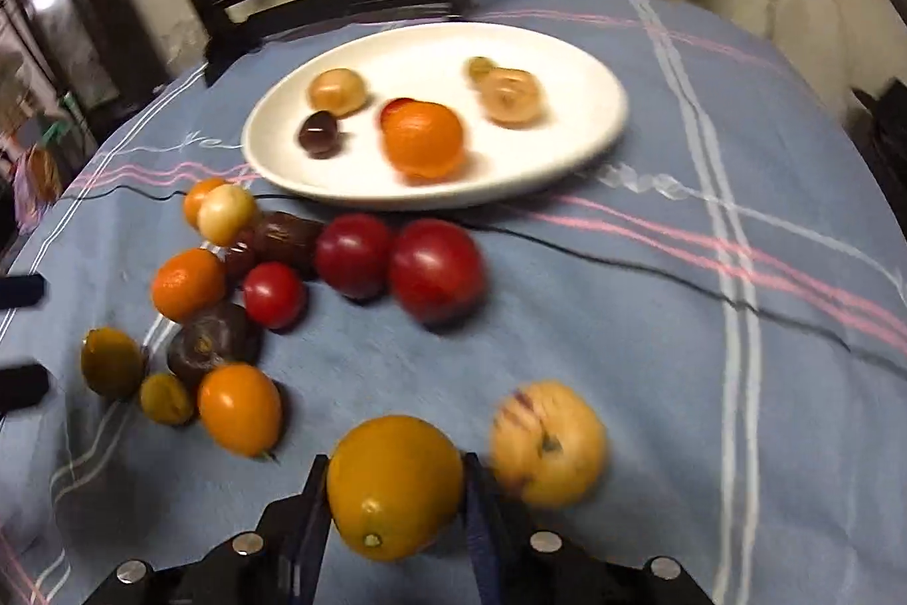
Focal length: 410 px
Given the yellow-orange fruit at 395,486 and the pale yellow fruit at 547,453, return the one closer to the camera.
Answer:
the yellow-orange fruit
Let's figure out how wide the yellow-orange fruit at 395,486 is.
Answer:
3.5 centimetres
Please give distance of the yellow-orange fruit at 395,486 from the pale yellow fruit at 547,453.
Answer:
5.2 centimetres
